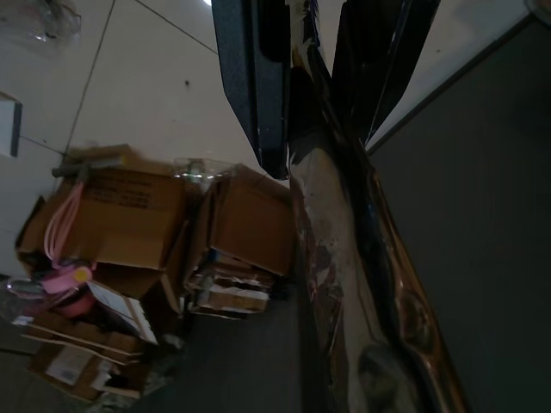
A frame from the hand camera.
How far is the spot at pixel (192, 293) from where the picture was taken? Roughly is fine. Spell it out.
one hundred six centimetres
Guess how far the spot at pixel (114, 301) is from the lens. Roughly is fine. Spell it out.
ninety-five centimetres
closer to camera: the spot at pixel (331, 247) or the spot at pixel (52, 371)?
the spot at pixel (331, 247)
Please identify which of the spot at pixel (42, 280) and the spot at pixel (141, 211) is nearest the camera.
the spot at pixel (42, 280)
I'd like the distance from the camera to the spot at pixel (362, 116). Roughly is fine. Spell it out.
eight centimetres
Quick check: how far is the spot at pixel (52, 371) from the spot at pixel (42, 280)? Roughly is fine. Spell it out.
thirty centimetres
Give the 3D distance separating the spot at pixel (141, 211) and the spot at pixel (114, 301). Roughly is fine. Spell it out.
twenty-seven centimetres
